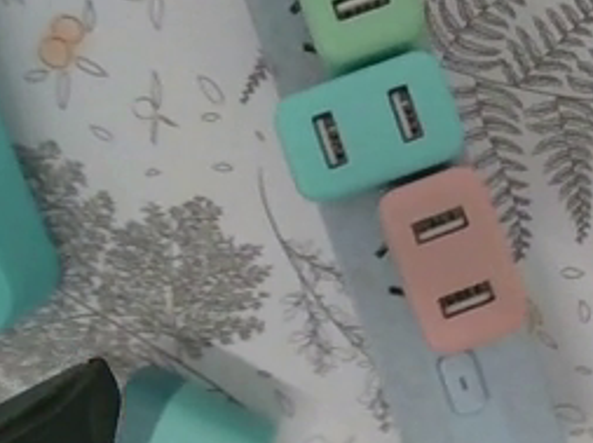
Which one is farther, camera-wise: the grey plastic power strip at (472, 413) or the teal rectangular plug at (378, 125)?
grey plastic power strip
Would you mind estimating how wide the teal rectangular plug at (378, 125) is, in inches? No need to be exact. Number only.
1
